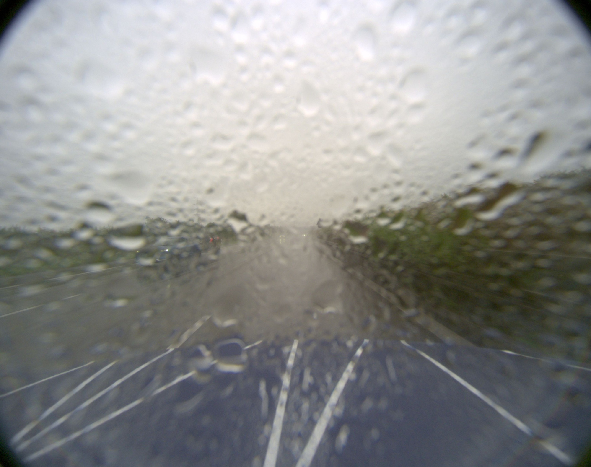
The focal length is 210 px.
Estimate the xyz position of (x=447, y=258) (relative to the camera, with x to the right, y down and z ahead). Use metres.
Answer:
(2.72, 0.41, 3.74)

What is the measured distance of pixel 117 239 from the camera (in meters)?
21.4

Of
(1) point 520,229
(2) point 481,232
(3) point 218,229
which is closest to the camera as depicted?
(1) point 520,229

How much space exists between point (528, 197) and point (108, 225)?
29.9 metres

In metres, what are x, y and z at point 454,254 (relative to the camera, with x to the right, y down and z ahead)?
(2.83, 0.34, 3.72)

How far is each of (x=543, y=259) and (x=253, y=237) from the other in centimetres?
7093

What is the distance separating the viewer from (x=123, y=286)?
7194 millimetres

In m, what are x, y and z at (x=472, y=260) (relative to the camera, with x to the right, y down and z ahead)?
(2.90, 0.41, 3.43)

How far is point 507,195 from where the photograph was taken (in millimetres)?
3566

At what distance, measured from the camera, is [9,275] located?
34.0 ft

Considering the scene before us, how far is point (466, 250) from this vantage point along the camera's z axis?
378 cm

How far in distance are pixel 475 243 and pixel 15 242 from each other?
77.6ft

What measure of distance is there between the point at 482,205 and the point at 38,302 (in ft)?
36.2

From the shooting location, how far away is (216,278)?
821cm

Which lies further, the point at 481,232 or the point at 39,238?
the point at 39,238

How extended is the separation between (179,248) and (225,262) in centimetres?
268

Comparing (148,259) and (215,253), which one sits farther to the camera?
(215,253)

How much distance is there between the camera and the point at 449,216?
4.65m

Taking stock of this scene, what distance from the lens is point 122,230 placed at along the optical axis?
73.5 ft

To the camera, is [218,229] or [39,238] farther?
[218,229]

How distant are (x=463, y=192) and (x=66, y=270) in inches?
729

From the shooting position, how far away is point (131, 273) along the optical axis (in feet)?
32.8

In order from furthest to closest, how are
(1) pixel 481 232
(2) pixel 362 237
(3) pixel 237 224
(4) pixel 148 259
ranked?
(3) pixel 237 224 > (4) pixel 148 259 > (2) pixel 362 237 > (1) pixel 481 232
